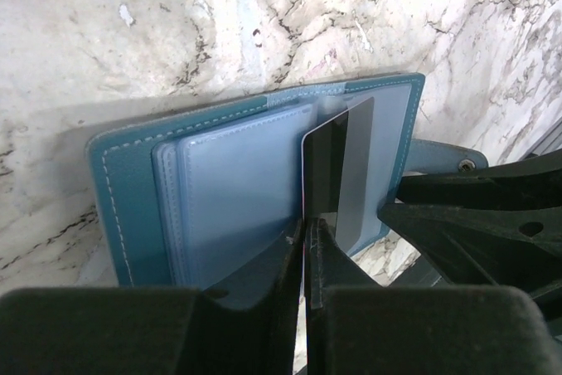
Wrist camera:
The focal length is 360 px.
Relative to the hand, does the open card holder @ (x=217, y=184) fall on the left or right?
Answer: I'd say left.
